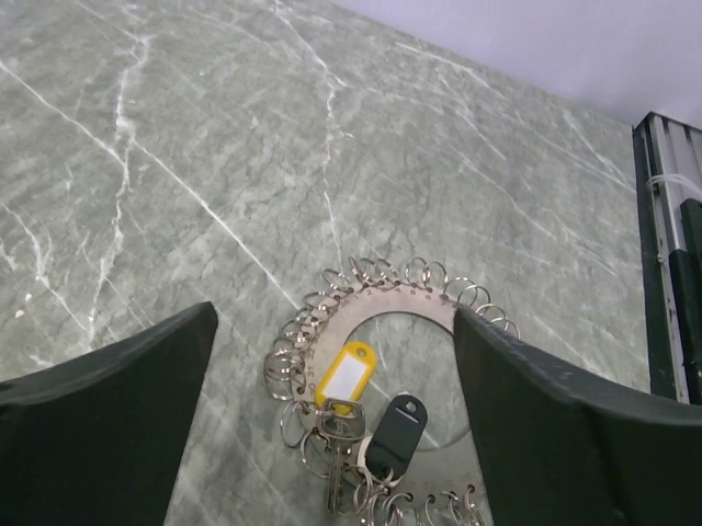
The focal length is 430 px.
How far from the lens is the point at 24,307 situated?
0.231 m

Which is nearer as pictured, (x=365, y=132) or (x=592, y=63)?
(x=365, y=132)

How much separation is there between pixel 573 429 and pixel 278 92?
0.405 meters

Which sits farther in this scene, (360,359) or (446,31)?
(446,31)

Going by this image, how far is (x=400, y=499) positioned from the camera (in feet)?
0.694

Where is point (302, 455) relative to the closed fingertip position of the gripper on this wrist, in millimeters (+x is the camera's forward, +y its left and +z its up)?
(66, 18, -78)

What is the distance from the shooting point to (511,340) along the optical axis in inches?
4.45

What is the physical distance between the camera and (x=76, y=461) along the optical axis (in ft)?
0.250

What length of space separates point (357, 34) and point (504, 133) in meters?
0.224

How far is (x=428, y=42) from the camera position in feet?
1.834

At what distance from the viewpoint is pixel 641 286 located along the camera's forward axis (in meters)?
0.349

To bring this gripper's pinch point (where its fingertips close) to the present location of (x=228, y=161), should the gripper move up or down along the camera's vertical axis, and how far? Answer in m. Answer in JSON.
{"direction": "up", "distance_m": 0.100}

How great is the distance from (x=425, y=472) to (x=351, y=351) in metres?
0.075

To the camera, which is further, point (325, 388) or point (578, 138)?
point (578, 138)

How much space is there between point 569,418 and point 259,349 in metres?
0.197

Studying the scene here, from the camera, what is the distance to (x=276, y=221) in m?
0.308

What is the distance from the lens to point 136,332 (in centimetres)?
23.6

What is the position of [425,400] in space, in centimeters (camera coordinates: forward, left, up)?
(24.7, -4.3, -7.8)

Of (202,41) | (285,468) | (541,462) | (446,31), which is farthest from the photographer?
(446,31)

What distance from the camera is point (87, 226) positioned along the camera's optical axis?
0.272 metres

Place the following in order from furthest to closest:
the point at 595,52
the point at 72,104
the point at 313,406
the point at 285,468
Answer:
1. the point at 595,52
2. the point at 72,104
3. the point at 313,406
4. the point at 285,468

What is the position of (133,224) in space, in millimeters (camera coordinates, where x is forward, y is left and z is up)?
(280, 142, 27)

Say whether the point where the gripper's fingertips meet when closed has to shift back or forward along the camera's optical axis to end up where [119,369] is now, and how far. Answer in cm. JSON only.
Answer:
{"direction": "back", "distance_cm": 5.9}

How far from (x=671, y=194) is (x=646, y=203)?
0.121 feet

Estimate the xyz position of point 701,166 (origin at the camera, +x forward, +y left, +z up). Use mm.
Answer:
(498, -412, 117)

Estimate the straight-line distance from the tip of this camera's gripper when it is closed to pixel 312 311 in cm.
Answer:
12.0

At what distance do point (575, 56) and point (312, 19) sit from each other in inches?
13.41
